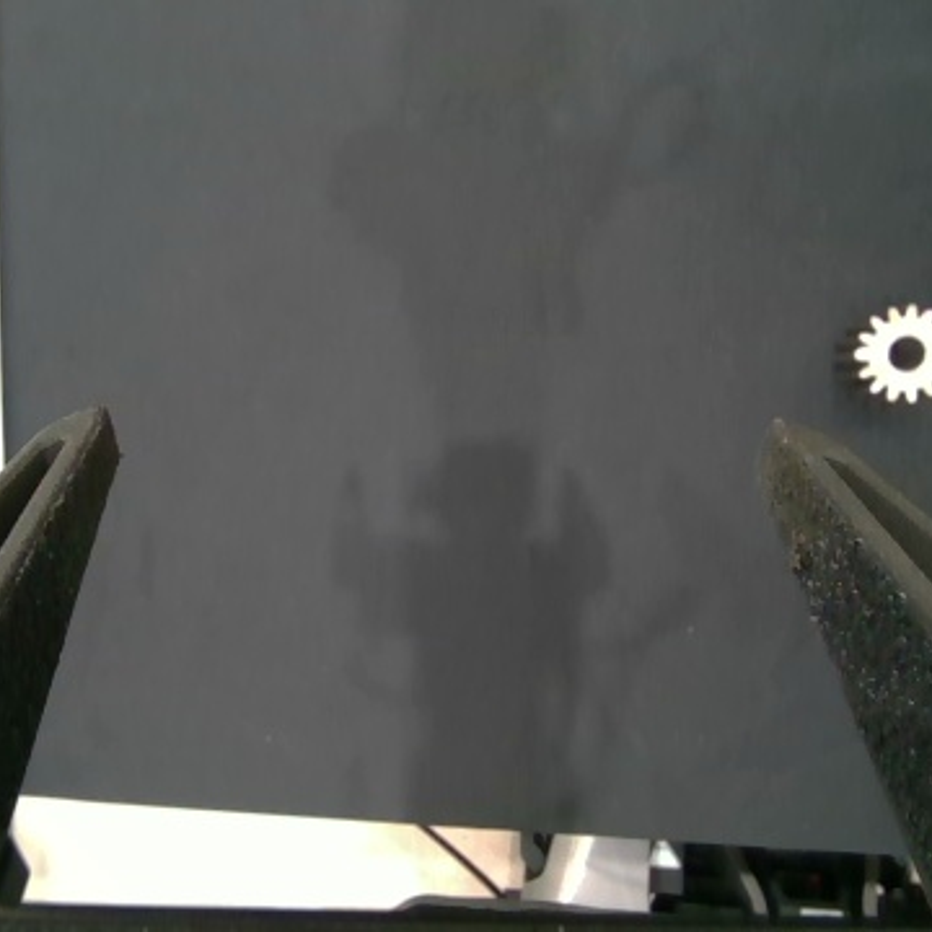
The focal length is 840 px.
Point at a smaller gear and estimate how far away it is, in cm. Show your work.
Location: (904, 353)
Endpoints: (906, 306), (906, 399)
Size in pixels = 399 - 306 = 93 px
Real size: about 4.1 cm
Distance from the camera = focal length * real size / size in pixels = 840 * 4.1 / 93 = 37.0 cm
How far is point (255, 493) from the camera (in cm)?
43.4
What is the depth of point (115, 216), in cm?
43.3
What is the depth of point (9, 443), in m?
0.452
